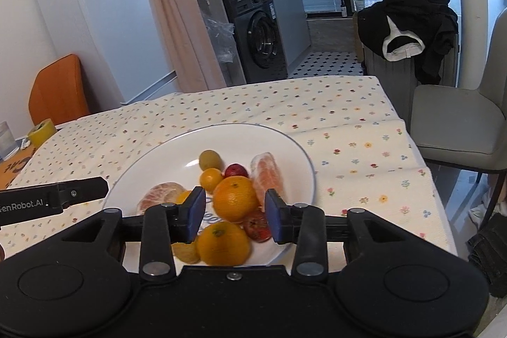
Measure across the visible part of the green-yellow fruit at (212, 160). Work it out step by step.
Physical span ~ 2.7 cm
Opposite edges: (198, 160), (222, 161)
Span in pixels = sqrt((222 - 198)**2 + (161 - 160)**2) = 24 px
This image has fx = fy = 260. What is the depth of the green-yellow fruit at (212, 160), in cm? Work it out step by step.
Depth = focal length * physical span / span in pixels = 260 * 2.7 / 24 = 29.2 cm
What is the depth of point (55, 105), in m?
1.101
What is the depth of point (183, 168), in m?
0.299
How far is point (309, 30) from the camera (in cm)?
253.9
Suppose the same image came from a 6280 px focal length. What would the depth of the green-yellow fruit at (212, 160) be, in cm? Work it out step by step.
Depth = focal length * physical span / span in pixels = 6280 * 2.7 / 24 = 706.5 cm
